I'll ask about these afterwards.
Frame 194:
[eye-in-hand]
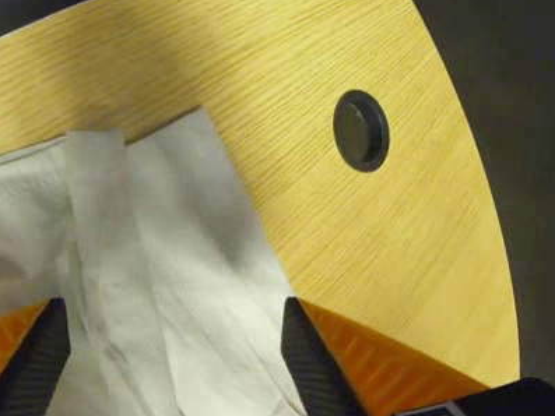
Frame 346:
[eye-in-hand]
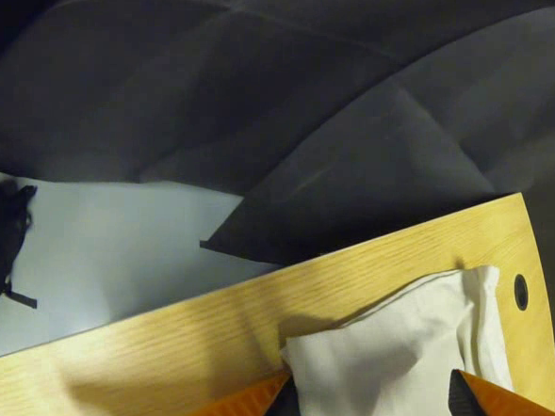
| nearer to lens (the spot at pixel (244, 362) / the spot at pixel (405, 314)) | spot at pixel (244, 362) |
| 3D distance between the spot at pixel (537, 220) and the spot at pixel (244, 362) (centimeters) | 38.3 |
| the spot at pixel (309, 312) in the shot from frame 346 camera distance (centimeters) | 14.3 |
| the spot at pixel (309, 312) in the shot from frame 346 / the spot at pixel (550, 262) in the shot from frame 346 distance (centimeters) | 35.4 |
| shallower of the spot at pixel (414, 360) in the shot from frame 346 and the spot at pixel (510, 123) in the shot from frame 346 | spot at pixel (414, 360) in the shot from frame 346 |
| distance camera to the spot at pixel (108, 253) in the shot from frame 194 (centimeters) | 19.0 |
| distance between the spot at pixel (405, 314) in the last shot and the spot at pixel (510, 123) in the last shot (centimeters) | 31.5 |
